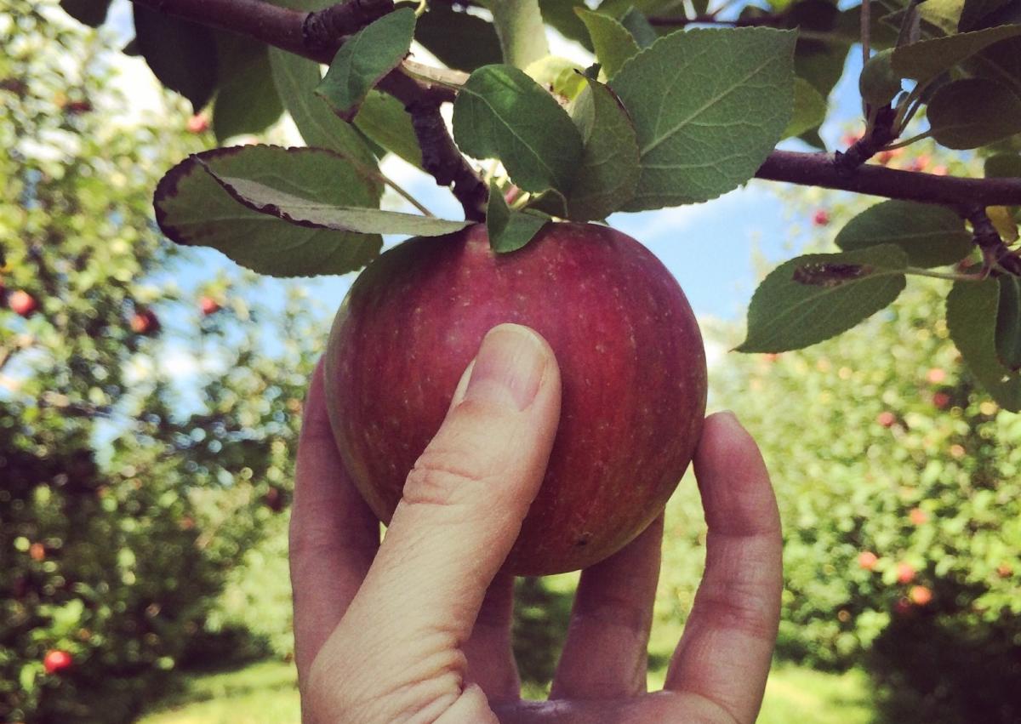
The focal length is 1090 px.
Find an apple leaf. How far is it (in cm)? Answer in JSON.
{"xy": [259, 230], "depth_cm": 23.3}
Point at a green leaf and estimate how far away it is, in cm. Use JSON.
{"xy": [327, 209], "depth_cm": 20.4}
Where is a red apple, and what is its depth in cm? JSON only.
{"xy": [592, 352], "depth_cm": 21.5}
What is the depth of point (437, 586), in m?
0.205
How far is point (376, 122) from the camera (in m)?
0.244
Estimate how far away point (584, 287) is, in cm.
21.7
